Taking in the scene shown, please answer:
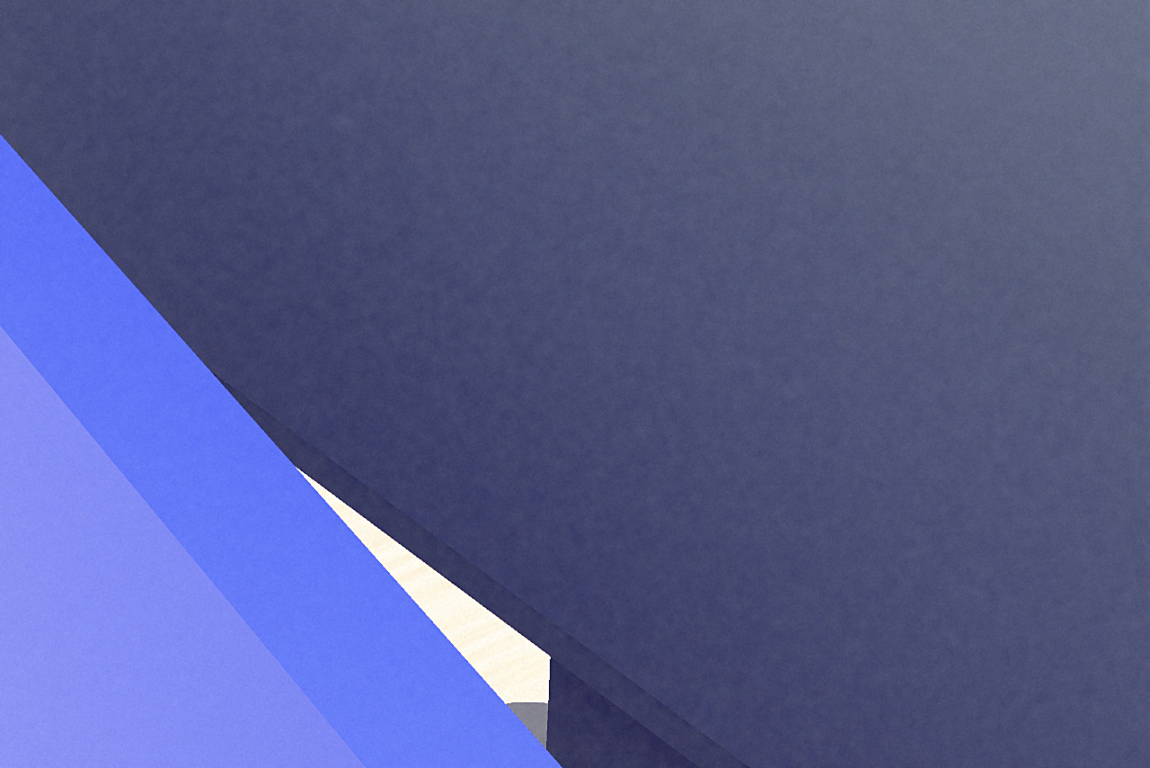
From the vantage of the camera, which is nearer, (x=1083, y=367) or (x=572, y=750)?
(x=1083, y=367)

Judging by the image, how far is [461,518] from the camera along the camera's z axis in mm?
675

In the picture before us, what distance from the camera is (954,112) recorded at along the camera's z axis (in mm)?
510

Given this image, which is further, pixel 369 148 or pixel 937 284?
pixel 369 148

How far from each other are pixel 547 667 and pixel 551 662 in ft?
0.59

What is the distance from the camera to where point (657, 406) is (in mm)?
605

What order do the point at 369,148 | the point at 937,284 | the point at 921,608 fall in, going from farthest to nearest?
the point at 369,148, the point at 921,608, the point at 937,284

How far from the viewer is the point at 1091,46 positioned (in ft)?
1.58

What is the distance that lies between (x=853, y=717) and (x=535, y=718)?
9.84 inches

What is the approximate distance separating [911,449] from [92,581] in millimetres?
167

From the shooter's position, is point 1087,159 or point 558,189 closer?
point 1087,159

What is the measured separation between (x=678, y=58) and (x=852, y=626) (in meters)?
0.11

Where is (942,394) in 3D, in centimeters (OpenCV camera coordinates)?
(6.3, 0.2, 54.3)

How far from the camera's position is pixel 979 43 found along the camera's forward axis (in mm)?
499

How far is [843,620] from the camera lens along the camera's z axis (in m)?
0.59

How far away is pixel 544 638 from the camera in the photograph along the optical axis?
674 millimetres

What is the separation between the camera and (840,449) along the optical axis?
22.46 inches

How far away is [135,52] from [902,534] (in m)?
0.22

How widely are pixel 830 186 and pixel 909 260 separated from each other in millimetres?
19

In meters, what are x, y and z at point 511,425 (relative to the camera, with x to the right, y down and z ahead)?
(-0.013, 0.008, 0.645)

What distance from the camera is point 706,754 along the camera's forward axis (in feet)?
2.13

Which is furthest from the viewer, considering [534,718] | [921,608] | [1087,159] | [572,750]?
[534,718]

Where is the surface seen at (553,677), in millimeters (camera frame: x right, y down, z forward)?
(-5, 64, 697)
